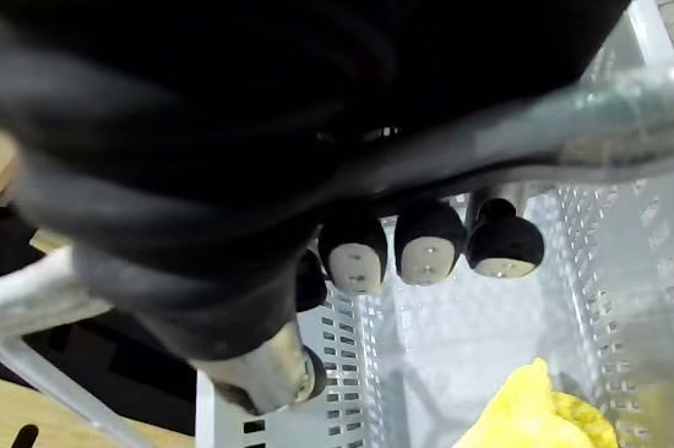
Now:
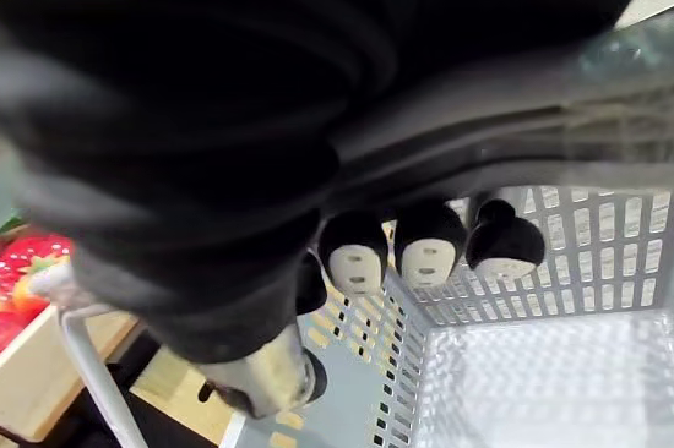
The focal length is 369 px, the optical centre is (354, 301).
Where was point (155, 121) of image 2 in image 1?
on the gripper
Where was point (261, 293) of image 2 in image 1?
on the gripper
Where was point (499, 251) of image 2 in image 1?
on the gripper
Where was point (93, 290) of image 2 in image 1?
on the gripper
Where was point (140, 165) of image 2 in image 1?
on the gripper
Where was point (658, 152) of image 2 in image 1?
on the gripper
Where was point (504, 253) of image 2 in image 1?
on the gripper
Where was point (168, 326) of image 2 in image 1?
on the gripper
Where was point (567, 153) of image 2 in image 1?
on the gripper
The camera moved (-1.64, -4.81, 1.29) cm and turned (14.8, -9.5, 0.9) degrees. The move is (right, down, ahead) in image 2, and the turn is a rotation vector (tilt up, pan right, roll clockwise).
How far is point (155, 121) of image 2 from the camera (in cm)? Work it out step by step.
Match in image 1: it moves with the camera, so can't triangulate
Depth ≈ 4.3 cm
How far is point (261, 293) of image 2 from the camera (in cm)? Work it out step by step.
Match in image 1: it moves with the camera, so can't triangulate
Depth ≈ 6.4 cm
